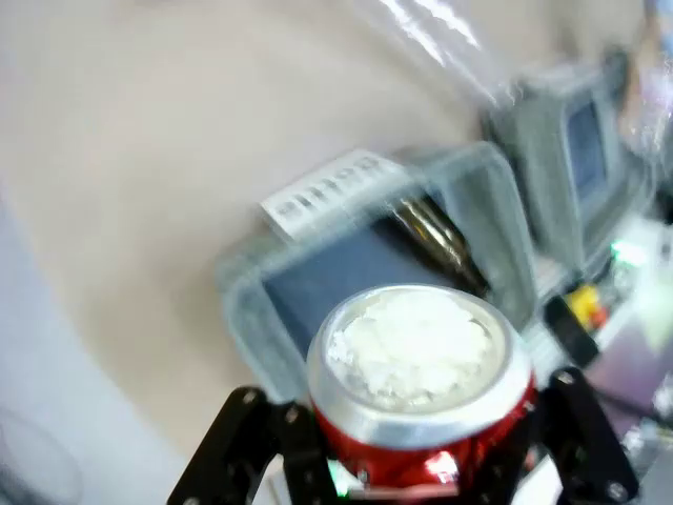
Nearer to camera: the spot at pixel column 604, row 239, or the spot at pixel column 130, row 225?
the spot at pixel column 130, row 225
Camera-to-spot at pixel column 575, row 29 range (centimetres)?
~44.9 cm
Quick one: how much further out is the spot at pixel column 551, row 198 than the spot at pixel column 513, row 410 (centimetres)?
~27.5 cm
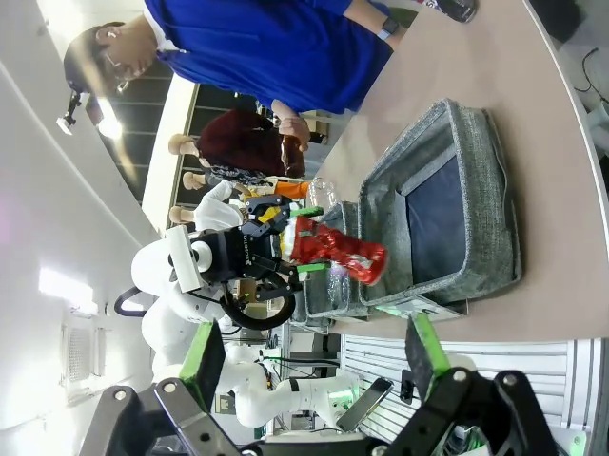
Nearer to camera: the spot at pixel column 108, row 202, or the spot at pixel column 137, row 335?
the spot at pixel column 108, row 202
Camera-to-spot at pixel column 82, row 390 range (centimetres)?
~248.7 cm
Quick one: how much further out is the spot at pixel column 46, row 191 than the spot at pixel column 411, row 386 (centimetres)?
~132.9 cm
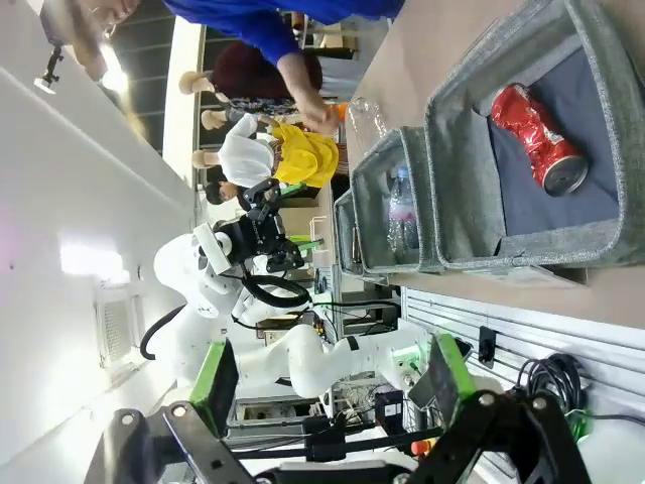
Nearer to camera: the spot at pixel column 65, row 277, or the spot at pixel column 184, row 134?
the spot at pixel column 65, row 277
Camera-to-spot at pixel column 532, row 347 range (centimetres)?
~55.8 cm
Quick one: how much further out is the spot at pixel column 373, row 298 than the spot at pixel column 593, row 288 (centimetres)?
~232.4 cm
